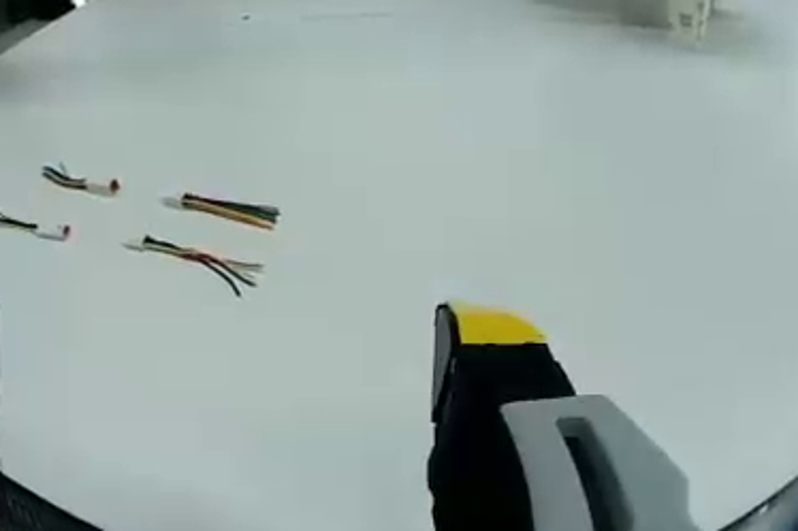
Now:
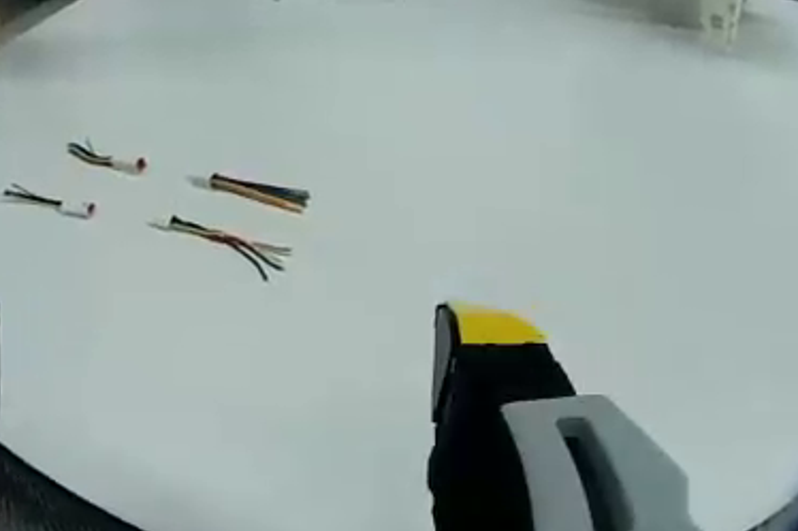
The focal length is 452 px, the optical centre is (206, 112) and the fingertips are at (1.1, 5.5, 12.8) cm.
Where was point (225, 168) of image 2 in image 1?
[197, 188]
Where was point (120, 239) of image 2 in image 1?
[96, 260]
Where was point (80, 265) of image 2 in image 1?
[59, 286]
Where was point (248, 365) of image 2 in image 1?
[226, 380]
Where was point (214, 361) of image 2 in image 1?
[192, 377]
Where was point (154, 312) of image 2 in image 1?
[132, 330]
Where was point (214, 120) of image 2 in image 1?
[185, 140]
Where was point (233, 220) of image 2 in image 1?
[206, 238]
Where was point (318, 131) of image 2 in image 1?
[288, 147]
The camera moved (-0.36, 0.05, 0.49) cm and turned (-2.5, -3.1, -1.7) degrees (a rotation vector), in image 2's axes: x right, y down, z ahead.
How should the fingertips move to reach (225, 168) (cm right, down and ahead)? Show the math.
Match in image 1: (197, 188)
Lens distortion: small
Without the rotation = (197, 188) rotated by (2.5, 3.1, 1.7) degrees = (219, 168)
Disparity in x = 219 − 225 = -6 px, too small to triangulate
Estimated depth ≈ 31.6 cm
Right of the camera = (x − centre x) × depth / focal length = (225 − 206) × 31.6 / 452 = 1.3 cm
Down from the camera = (y − centre y) × depth / focal length = (168 − 112) × 31.6 / 452 = 3.9 cm
From the fingertips = (right, down, depth) − fingertips = (1.3, 3.9, 31.6) − (1.1, 5.5, 12.8) = (0.2, -1.6, 18.8) cm
Would the fingertips close on that exact spot? no
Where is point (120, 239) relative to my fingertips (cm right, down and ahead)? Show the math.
Match in image 1: (96, 260)
Lens distortion: small
Without the rotation = (96, 260) rotated by (2.5, 3.1, 1.7) degrees = (119, 234)
Disparity in y = 234 − 239 = -5 px, too small to triangulate
Estimated depth ≈ 27.5 cm
Right of the camera ≈ -5.5 cm
Down from the camera ≈ 8.1 cm
From the fingertips = (right, down, depth) − fingertips = (-5.5, 8.1, 27.5) − (1.1, 5.5, 12.8) = (-6.6, 2.6, 14.7) cm
Would the fingertips close on that exact spot? no
